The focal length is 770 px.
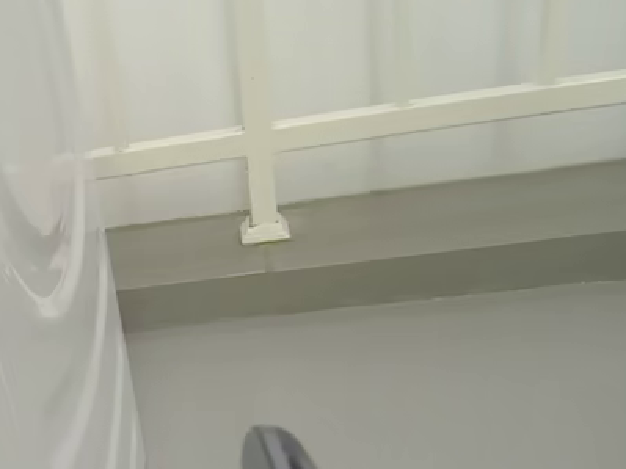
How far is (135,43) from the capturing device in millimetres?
1255

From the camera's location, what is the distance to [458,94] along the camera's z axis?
4.336 feet

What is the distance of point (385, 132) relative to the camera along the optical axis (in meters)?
1.302

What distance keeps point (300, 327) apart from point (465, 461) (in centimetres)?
36.2

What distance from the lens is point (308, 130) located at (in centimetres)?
128.3

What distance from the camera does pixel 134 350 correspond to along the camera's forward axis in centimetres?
113.9

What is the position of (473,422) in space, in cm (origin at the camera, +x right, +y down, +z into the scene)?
(17.7, 21.6, 95.5)

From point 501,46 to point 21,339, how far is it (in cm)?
107.1

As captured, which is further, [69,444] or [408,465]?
[408,465]

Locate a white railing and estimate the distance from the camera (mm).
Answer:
(484, 105), 1316 mm

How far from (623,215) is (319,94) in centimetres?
46.7

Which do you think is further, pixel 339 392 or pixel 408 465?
pixel 339 392

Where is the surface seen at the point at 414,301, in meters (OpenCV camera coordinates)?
(0.141, 0.102, 1.241)

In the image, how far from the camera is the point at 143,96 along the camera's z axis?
1285 mm

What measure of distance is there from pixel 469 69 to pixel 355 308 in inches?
15.74

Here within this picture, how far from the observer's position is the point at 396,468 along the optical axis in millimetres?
877

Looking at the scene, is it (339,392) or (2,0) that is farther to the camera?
(339,392)

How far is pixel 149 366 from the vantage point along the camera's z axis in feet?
3.577
